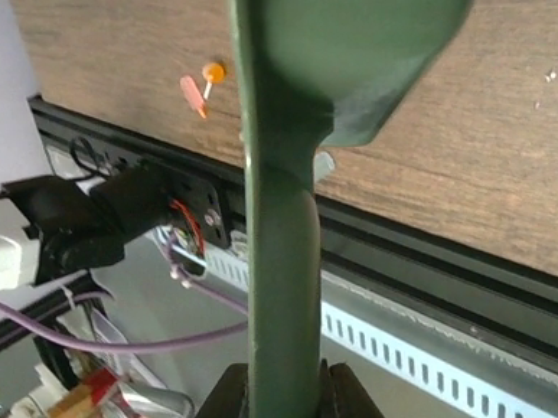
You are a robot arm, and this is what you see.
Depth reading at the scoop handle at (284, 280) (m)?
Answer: 0.076 metres
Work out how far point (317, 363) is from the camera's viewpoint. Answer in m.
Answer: 0.078 metres
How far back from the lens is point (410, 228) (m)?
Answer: 0.353 metres
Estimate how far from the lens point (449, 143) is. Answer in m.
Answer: 0.297 metres
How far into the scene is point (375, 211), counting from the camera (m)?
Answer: 0.360 metres
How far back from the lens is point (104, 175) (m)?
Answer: 0.602 metres
